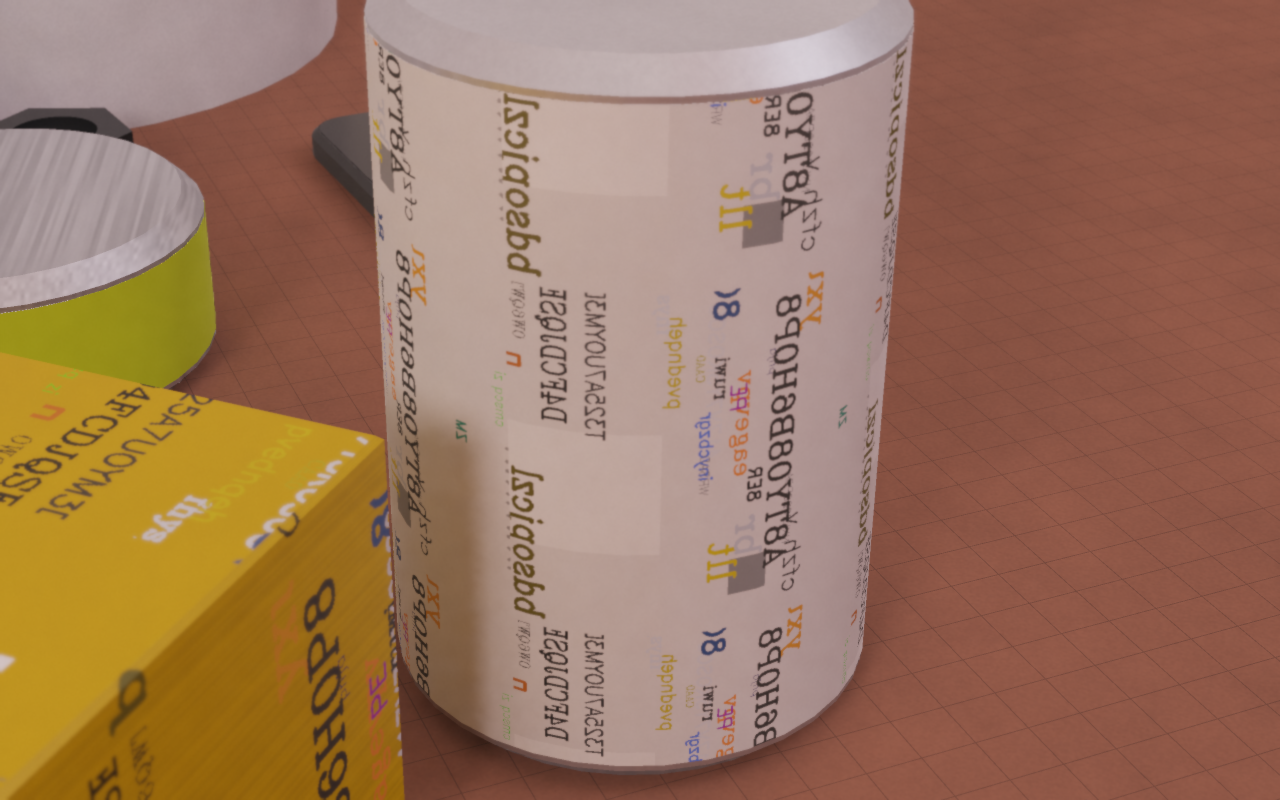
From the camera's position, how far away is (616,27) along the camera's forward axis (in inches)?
9.64

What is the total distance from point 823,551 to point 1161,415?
5.25 inches

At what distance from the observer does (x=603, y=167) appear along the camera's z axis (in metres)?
0.24

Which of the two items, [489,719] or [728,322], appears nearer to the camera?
[728,322]

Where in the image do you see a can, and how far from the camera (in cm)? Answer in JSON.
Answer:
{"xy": [634, 360], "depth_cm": 25.2}

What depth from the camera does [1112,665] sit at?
31.4cm

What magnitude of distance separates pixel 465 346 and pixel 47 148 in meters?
0.18

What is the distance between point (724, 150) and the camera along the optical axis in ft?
0.79

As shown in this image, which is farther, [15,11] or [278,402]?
[15,11]

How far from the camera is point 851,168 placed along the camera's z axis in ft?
0.83

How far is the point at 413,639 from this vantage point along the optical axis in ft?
0.97

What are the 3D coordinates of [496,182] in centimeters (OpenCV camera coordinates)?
(-1.8, -2.7, 24.5)

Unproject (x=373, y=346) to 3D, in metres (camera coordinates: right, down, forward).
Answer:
(-0.055, -0.011, 0.408)

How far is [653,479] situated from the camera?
26.0 cm

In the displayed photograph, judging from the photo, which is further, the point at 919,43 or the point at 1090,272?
the point at 919,43

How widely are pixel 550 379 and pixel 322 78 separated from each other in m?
0.32

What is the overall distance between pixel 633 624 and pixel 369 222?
216 mm

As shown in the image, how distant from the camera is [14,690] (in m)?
0.19
